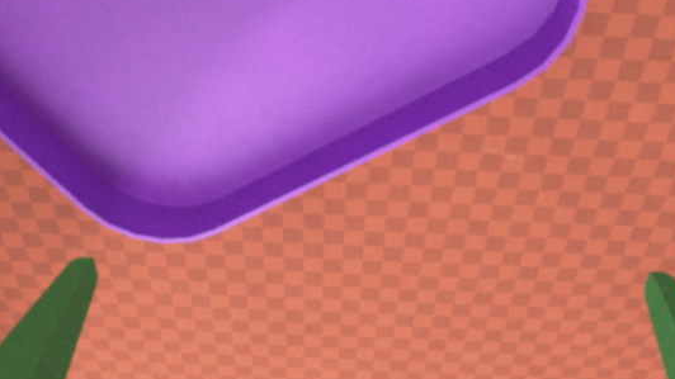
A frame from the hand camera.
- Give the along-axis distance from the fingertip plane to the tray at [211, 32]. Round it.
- 23cm
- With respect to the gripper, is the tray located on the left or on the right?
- left
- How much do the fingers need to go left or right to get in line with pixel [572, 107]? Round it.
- 10cm to the right
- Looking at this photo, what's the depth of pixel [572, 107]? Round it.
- 37cm
